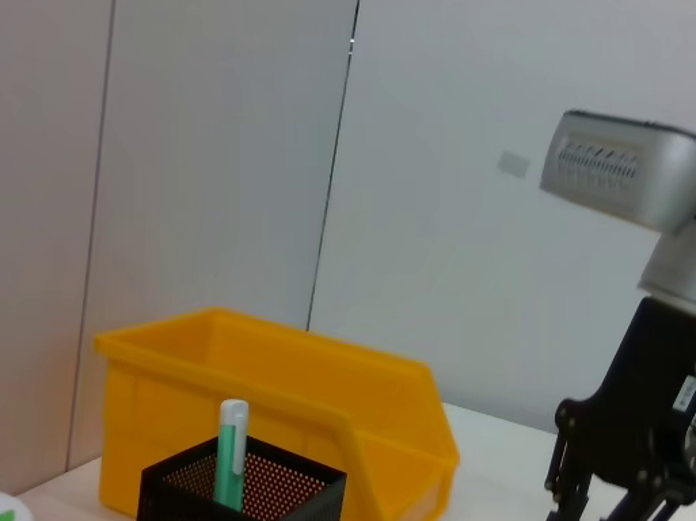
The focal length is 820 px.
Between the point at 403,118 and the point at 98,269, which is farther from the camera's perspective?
the point at 403,118

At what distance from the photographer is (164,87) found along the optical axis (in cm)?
60.9

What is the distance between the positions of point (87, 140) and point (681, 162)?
0.359 meters

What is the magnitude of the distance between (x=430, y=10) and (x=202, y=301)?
0.407m

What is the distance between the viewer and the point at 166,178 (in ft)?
2.084

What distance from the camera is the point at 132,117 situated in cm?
58.0

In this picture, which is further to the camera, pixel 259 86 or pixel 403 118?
pixel 403 118

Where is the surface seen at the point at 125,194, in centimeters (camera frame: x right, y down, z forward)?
(-16.0, -4.7, 59.2)

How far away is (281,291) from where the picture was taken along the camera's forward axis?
0.883m

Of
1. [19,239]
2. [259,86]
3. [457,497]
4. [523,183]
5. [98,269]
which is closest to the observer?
[19,239]

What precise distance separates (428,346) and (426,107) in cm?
26.5

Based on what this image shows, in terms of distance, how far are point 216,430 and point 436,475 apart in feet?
0.499

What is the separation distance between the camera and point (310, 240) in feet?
3.058

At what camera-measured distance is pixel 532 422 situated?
35.67 inches

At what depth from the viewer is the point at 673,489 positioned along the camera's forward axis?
0.440 metres

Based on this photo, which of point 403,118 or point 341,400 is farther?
point 403,118

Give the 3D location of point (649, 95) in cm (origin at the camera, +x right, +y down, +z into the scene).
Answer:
(29.6, -16.2, 83.6)

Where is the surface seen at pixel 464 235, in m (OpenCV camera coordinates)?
(0.127, -0.027, 0.908)

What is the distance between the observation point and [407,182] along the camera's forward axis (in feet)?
3.027

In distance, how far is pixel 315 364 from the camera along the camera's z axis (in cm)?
61.1

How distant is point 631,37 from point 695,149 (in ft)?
1.594

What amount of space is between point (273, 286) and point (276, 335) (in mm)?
241

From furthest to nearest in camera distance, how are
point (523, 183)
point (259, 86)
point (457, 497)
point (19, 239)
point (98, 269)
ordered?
point (523, 183)
point (259, 86)
point (457, 497)
point (98, 269)
point (19, 239)
